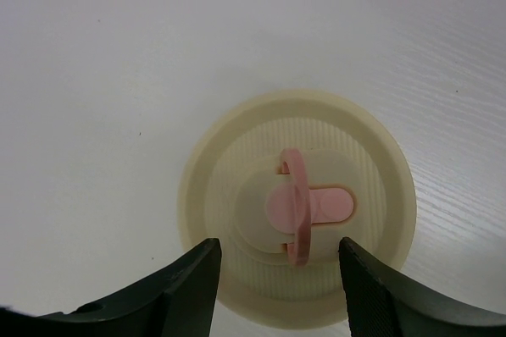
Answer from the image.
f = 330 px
For alignment with the lunch box lid located at (213, 187), would you move the gripper left or right? left
How far forward, along the gripper's axis, is the lunch box lid located at (213, 187) from the tips of the jaws? (Unit: meters) 0.031m
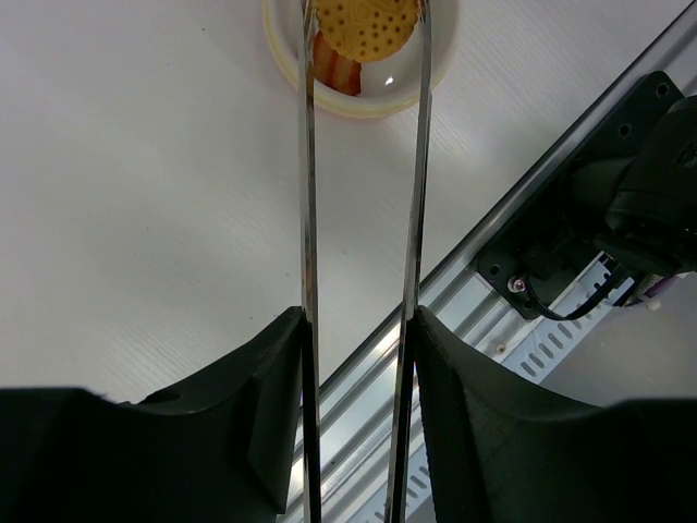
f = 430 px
For alignment with the lunch box located at (281, 60), would you move the gripper left or right? left
How far forward, along the gripper's axis, is the round yellow biscuit located at (370, 27) from the tips of the jaws? (Unit: meters) 0.128m
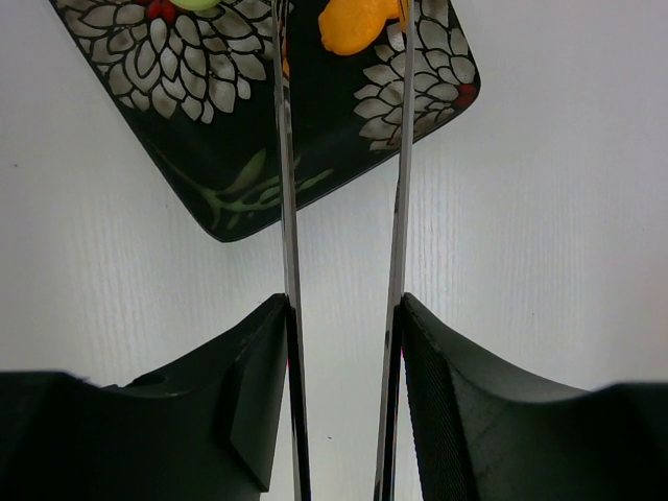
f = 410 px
For alignment with the dark flowered plate located at (240, 166), would you move the gripper left or right? left
How far forward, along the gripper's axis, is the dark flowered plate located at (240, 166) from the tips of the jaws? (Unit: meters) 0.116m
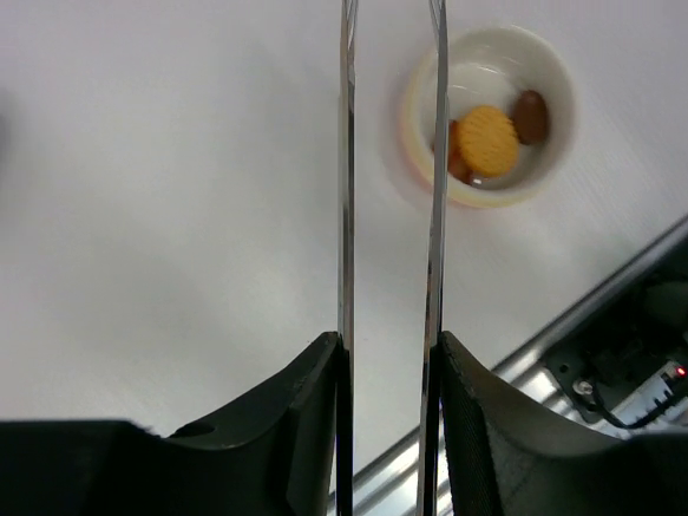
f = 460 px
For alignment with the lunch box located at (496, 57), would you move the gripper left or right? right
How far forward, along the gripper's axis, is the lunch box located at (496, 57) from the tips of the jaws? (Unit: meters) 0.246m
